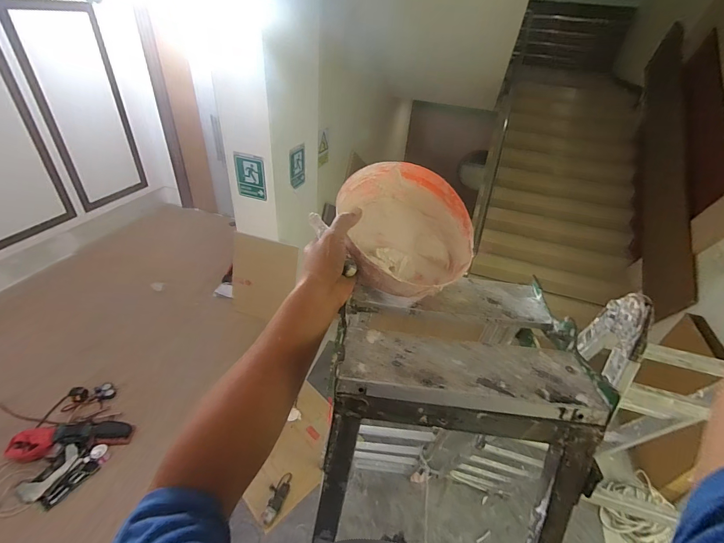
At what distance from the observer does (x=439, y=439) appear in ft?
3.941

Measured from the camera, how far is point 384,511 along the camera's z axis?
2171 mm

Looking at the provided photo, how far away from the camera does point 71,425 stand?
2172 millimetres

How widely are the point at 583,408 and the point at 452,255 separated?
27.1 centimetres

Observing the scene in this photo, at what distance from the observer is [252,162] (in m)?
2.693

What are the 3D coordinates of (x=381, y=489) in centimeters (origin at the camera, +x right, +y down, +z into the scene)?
(12.9, 140.8, 223.8)

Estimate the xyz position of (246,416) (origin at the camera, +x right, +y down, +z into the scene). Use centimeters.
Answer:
(-12.2, 15.2, 36.4)

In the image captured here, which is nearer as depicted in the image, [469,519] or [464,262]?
[464,262]

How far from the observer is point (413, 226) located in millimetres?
562

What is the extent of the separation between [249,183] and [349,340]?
8.554 feet

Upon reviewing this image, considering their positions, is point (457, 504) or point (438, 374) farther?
point (457, 504)

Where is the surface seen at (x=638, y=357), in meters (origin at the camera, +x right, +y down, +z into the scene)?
(0.506, 0.158, 0.634)

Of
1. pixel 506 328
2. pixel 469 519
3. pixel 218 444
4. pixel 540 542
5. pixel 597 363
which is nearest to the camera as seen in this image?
pixel 218 444

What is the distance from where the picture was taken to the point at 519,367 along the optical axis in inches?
15.45

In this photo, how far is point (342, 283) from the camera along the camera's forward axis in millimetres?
430

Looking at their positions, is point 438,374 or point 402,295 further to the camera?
point 402,295

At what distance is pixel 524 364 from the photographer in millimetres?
397

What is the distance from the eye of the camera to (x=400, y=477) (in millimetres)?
2242

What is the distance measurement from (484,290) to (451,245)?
0.284 ft

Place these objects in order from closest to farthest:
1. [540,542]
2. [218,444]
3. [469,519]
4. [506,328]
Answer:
[218,444] < [540,542] < [506,328] < [469,519]

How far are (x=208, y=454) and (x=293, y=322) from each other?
0.152 metres

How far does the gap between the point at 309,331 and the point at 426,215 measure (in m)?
0.297

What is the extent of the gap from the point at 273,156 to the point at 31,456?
8.016 ft
